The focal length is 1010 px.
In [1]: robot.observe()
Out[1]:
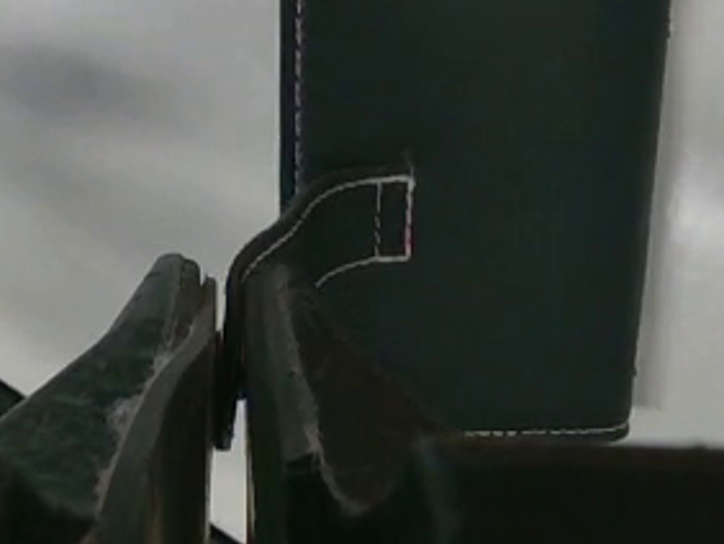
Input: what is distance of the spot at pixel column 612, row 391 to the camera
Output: It's about 23 cm away.
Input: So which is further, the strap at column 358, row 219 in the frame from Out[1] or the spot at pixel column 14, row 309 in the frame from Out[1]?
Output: It would be the spot at pixel column 14, row 309 in the frame from Out[1].
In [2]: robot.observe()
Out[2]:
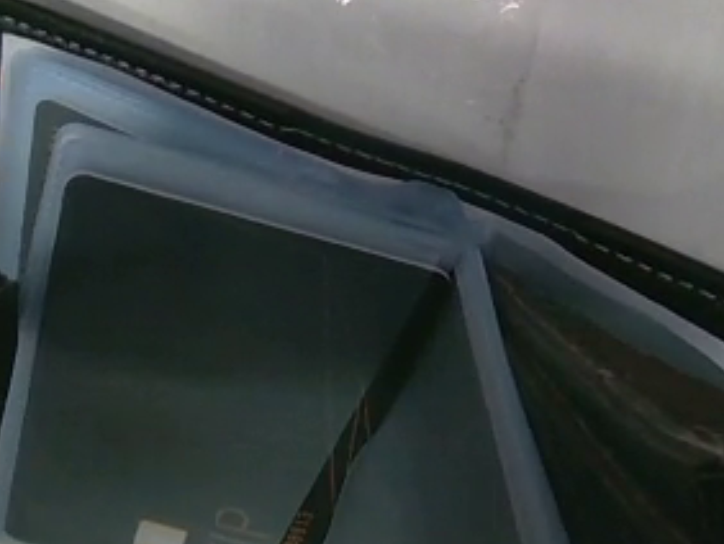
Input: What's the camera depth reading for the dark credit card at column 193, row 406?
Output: The depth is 16 cm.
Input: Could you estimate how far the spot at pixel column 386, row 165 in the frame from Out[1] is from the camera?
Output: About 22 cm from the camera.
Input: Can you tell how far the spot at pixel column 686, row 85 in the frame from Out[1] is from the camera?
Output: 20 cm, roughly.
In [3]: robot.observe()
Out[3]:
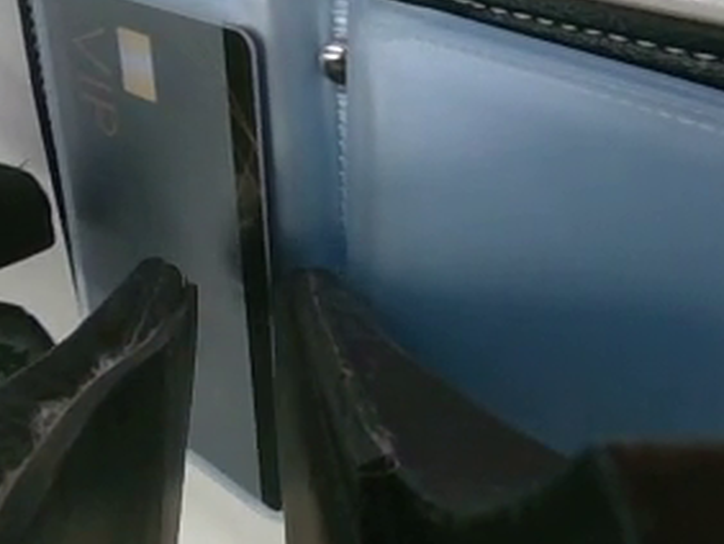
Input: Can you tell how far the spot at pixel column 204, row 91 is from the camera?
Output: The camera is 14 cm from the spot at pixel column 204, row 91.
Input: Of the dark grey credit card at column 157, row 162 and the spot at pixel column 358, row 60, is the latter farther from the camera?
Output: No
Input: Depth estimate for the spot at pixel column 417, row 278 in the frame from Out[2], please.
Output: Approximately 14 cm.
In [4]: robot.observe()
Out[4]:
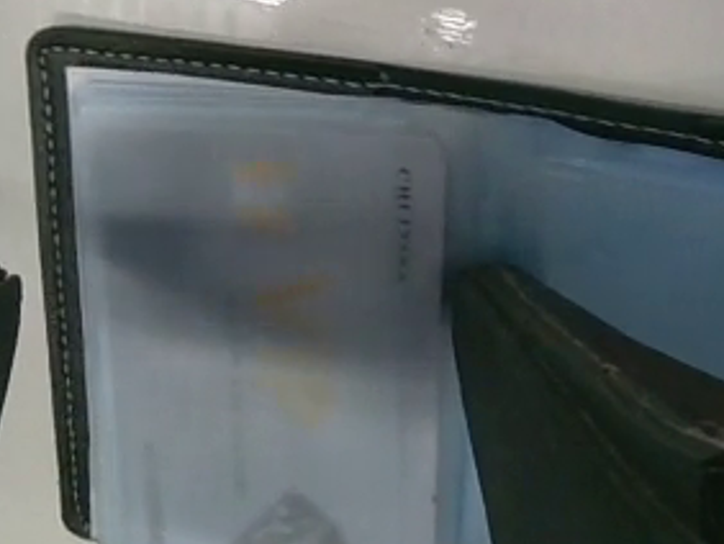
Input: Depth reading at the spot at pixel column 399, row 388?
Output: It's about 16 cm away.
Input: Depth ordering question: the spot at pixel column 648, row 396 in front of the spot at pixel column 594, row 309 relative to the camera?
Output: Yes
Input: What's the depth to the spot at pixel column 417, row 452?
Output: I'd estimate 17 cm.
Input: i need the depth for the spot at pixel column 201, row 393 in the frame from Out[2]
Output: Depth: 16 cm.
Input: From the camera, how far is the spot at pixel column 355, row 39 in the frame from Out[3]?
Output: 13 cm or so.
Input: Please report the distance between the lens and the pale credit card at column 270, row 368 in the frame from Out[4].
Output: Roughly 17 cm from the viewpoint.
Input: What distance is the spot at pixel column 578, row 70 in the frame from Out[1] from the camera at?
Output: That's 20 cm.
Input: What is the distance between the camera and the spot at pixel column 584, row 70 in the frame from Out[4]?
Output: The spot at pixel column 584, row 70 in the frame from Out[4] sits about 14 cm away.
